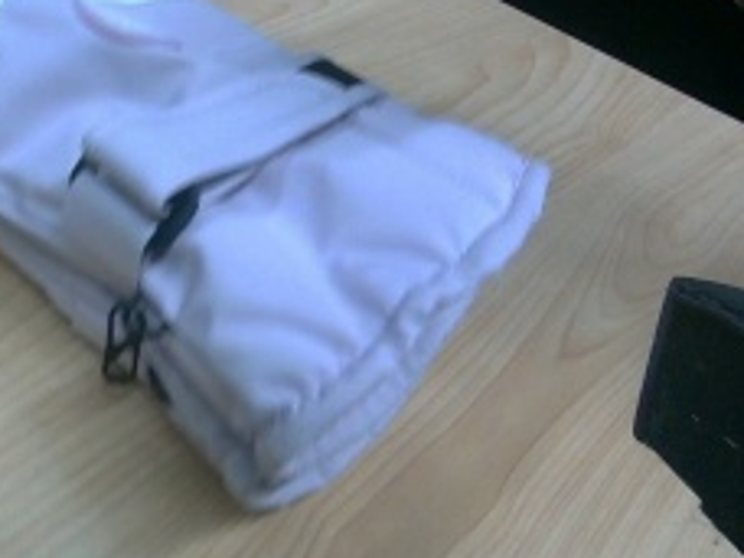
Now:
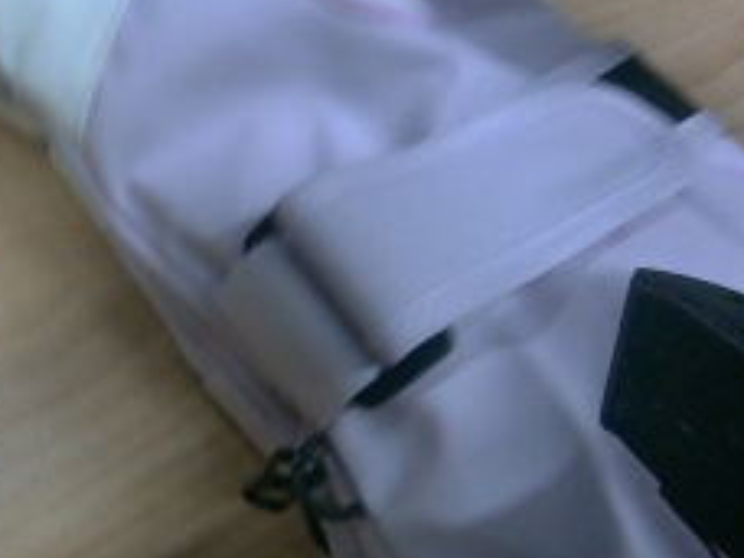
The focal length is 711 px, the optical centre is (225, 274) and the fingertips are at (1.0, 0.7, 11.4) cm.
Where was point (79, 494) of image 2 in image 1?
out of view
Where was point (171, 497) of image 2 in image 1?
[59, 413]
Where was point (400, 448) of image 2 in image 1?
[182, 278]
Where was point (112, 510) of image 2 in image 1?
[14, 426]
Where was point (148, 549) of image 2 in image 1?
[44, 448]
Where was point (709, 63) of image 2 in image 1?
[447, 99]
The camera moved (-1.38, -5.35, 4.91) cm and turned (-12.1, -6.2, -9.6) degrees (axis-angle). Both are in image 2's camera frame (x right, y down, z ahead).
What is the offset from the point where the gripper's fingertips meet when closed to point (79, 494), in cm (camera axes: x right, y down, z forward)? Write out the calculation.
Same point in image 1: out of view, so can't triangulate
Estimated depth ≈ 13.7 cm
Right of the camera = (x − centre x) × depth / focal length = (79 − 225) × 13.7 / 711 = -2.8 cm
Down from the camera = (y − centre y) × depth / focal length = (494 − 274) × 13.7 / 711 = 4.2 cm
Offset = (right, down, depth) − fingertips = (-2.8, 4.2, 13.7) − (1.0, 0.7, 11.4) = (-3.8, 3.5, 2.3) cm
If I closed now, would that point be between the fingertips? no
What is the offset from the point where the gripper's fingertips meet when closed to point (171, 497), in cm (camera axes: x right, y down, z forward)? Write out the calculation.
Same point in image 1: (59, 413)
Lens distortion: small
Without the rotation = (59, 413) rotated by (12.1, 6.2, 9.6) degrees = (133, 238)
Shift in y = 238 − 497 = -259 px
Pixels from centre = 238 − 274 = -36 px
Depth = (focal length × move down − pixels from centre × move ahead) / shift = (711 × (-5.35) − (-36) × 4.91) / (-259) = (-3803.85 − (-176.76)) / (-259) = -3627.09 / (-259) = 14.0 cm
Right of the camera = (x − centre x) × depth / focal length = (171 − 225) × 14.0 / 711 = -1.1 cm
Down from the camera = (y − centre y) × depth / focal length = (497 − 274) × 14.0 / 711 = 4.4 cm
Offset = (right, down, depth) − fingertips = (-1.1, 4.4, 14.0) − (1.0, 0.7, 11.4) = (-2.1, 3.7, 2.6) cm
If I closed now, would that point be between the fingertips? no
